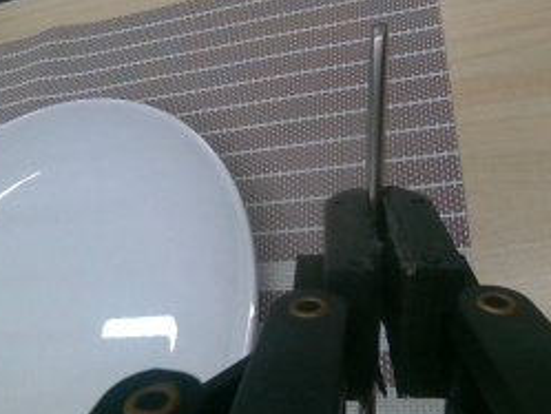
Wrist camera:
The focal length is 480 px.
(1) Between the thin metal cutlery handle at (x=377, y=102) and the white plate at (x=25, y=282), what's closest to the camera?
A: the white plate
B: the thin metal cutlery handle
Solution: B
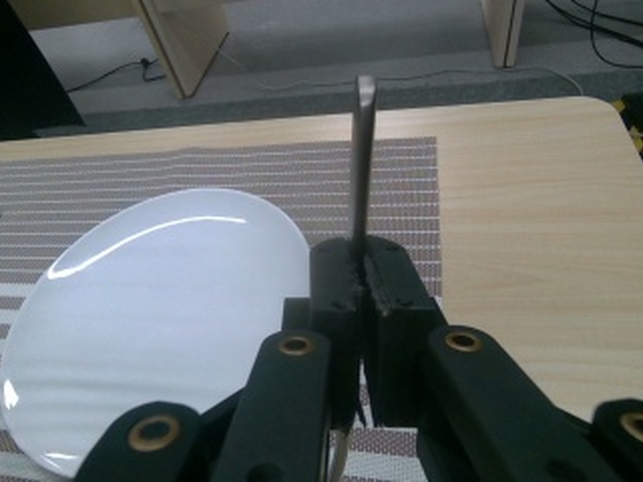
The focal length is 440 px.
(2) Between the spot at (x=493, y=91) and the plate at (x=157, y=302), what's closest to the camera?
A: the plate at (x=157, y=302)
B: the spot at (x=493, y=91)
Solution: A
